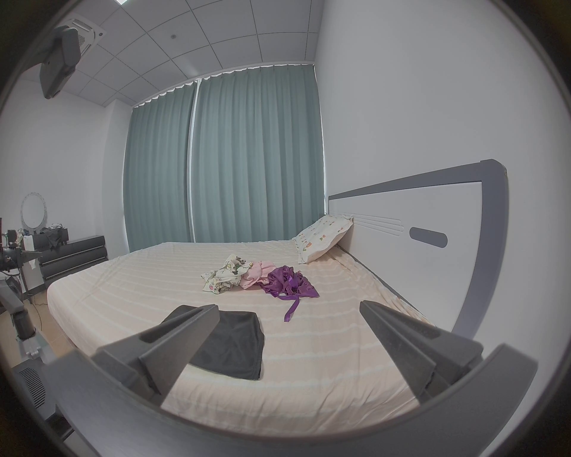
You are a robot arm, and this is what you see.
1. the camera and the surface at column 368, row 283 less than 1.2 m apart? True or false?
true
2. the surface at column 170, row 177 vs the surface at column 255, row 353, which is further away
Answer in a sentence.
For the surface at column 170, row 177 versus the surface at column 255, row 353, the deeper object is the surface at column 170, row 177.
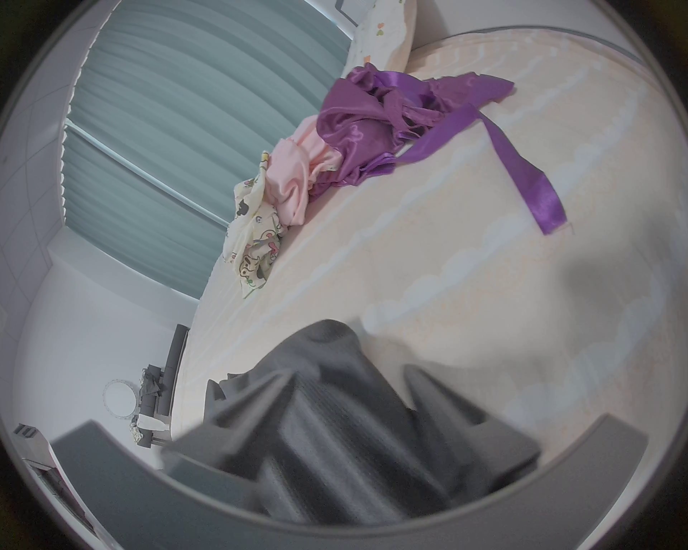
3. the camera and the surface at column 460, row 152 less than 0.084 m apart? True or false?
false
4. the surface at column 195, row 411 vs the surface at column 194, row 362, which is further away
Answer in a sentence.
For the surface at column 195, row 411 versus the surface at column 194, row 362, the deeper object is the surface at column 194, row 362.
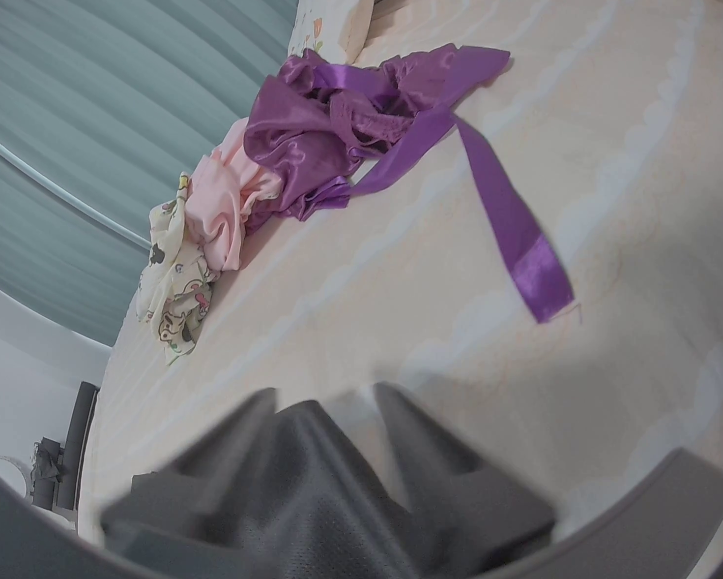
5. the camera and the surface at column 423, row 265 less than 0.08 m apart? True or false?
false
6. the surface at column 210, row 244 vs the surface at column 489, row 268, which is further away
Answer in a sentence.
For the surface at column 210, row 244 versus the surface at column 489, row 268, the deeper object is the surface at column 210, row 244.
